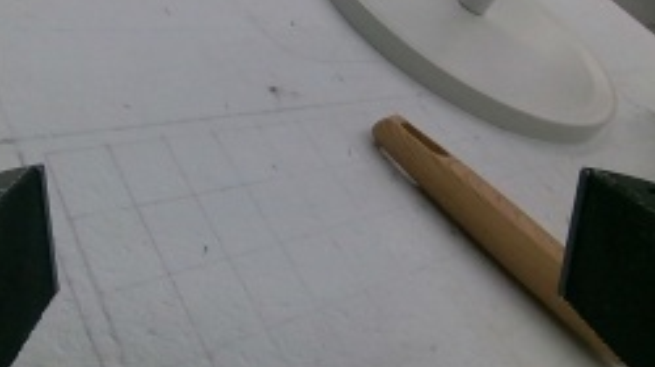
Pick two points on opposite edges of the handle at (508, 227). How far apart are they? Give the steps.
Actual size ≈ 2.0 cm
Opposite edges: (485, 254), (522, 213)
Size in the image = √((522 - 485)² + (254 - 213)²) = 55 px
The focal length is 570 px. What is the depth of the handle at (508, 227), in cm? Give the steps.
Depth = focal length × actual size / size in the image = 570 × 2.0 / 55 = 20.7 cm
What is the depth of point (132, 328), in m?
0.14
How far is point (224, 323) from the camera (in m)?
0.15
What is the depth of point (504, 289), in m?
0.21
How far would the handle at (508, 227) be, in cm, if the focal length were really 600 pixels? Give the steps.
Depth = focal length × actual size / size in the image = 600 × 2.0 / 55 = 21.8 cm
